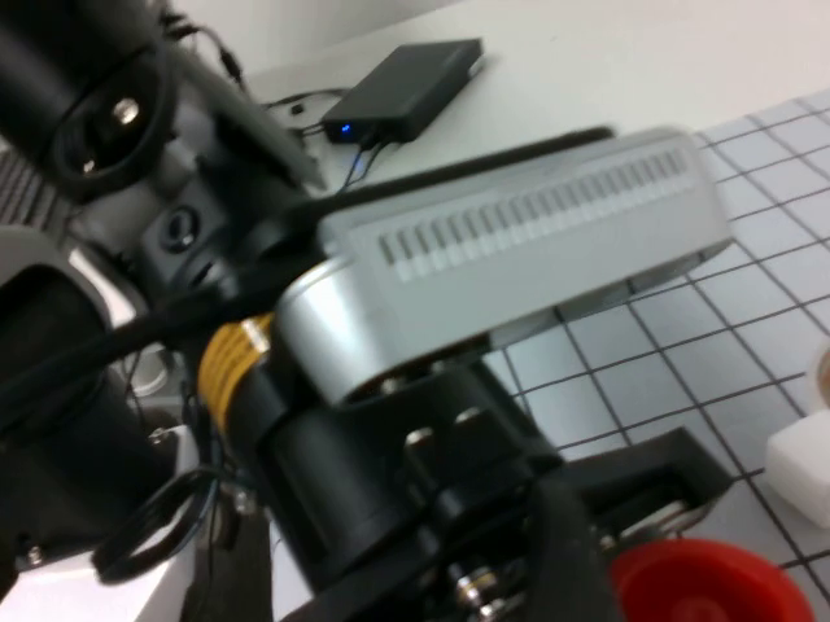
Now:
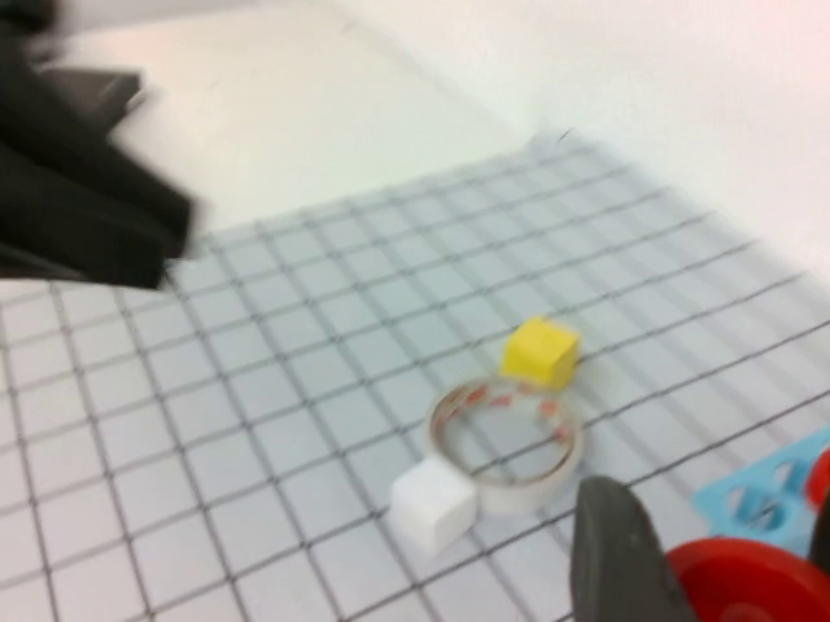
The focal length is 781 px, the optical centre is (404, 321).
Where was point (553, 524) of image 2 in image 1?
out of view
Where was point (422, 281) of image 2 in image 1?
[798, 215]
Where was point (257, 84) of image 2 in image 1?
[597, 30]
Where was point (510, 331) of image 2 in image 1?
out of view
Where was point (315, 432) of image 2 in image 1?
[669, 381]
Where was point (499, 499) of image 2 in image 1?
out of view
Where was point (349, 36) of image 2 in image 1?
out of view
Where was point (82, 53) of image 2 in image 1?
[428, 31]
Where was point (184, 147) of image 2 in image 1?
[523, 102]
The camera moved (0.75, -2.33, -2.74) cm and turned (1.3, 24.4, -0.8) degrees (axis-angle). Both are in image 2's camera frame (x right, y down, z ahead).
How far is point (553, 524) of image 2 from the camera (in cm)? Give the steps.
Match in image 1: out of view, so can't triangulate
Depth: about 40.7 cm
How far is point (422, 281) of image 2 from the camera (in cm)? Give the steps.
Match in image 1: (798, 215)
Lens distortion: small
With the camera's turn undone = (798, 215) rotated by (-1.3, -24.4, 0.8) degrees = (437, 246)
Disparity in y = 246 - 281 = -35 px
Pixels from centre = 246 - 321 = -75 px
Depth = (focal length * move down - pixels from centre * move ahead) / disparity = (781 * (-2.33) - (-75) * (-2.74)) / (-35) = (-1819.73 - 205.5) / (-35) = -2025.23 / (-35) = 57.9 cm
